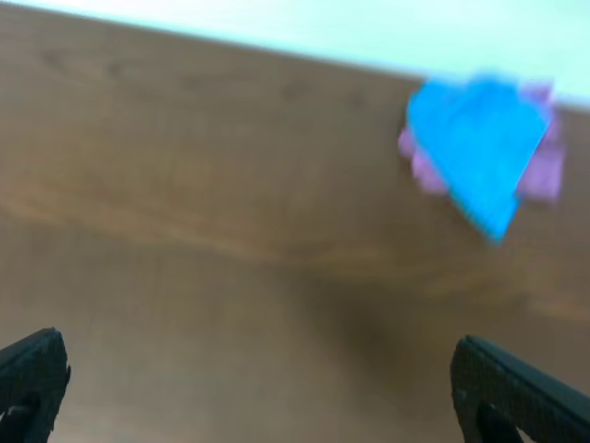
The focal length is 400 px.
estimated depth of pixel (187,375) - 33.8 centimetres
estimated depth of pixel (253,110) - 51.7 centimetres
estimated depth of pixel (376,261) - 43.0 centimetres
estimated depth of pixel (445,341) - 39.7 centimetres
